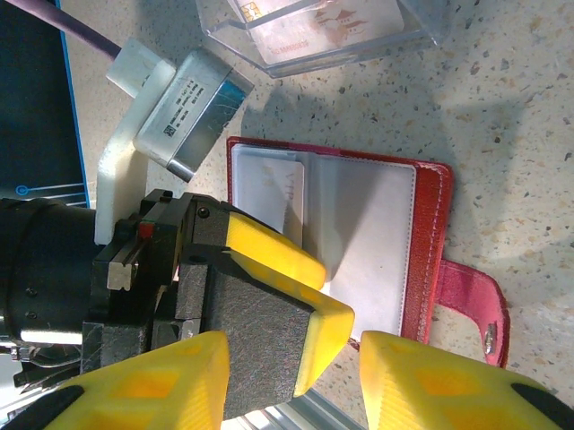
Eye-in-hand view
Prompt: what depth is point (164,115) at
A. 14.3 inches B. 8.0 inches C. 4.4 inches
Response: C.

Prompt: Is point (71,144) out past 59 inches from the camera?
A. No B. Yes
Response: A.

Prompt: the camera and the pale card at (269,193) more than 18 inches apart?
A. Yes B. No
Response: B.

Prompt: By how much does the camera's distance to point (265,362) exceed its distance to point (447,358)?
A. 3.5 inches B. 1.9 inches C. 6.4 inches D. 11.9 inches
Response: B.

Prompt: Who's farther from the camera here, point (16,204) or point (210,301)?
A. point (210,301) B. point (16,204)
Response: B.

